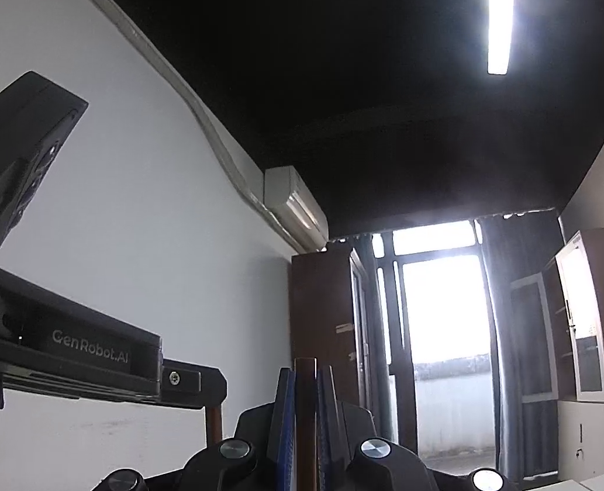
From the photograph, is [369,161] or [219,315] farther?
[369,161]

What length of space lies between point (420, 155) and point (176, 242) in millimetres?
1611

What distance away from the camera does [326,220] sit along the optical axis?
2503 millimetres

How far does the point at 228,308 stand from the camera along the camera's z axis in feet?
4.753

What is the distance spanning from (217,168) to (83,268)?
34.10 inches

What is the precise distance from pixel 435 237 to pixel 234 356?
198.1 centimetres

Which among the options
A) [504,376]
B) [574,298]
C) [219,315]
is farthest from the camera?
[504,376]

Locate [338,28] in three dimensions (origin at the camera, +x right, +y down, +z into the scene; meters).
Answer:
(0.151, -0.986, 1.406)

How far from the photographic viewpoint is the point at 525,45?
1.363 metres

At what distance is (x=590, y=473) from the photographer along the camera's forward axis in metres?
1.155

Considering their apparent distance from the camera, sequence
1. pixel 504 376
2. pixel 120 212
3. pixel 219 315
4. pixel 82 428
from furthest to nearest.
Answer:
pixel 504 376
pixel 219 315
pixel 120 212
pixel 82 428

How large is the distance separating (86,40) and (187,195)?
0.692 meters

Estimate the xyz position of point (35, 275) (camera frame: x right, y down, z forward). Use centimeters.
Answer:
(-58.3, 4.2, 62.9)

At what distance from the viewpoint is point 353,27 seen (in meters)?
1.400

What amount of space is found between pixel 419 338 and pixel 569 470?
1535mm

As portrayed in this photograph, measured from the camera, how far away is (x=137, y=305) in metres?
0.946

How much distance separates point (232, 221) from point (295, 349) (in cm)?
84.1

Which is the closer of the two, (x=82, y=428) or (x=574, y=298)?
(x=82, y=428)

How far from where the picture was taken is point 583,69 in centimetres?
138.7

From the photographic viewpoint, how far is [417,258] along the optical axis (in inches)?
109.59

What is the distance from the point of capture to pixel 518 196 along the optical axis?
2.339 metres

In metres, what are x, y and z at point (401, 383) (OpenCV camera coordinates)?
(0.741, 1.014, 2.466)

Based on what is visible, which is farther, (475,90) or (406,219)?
(406,219)
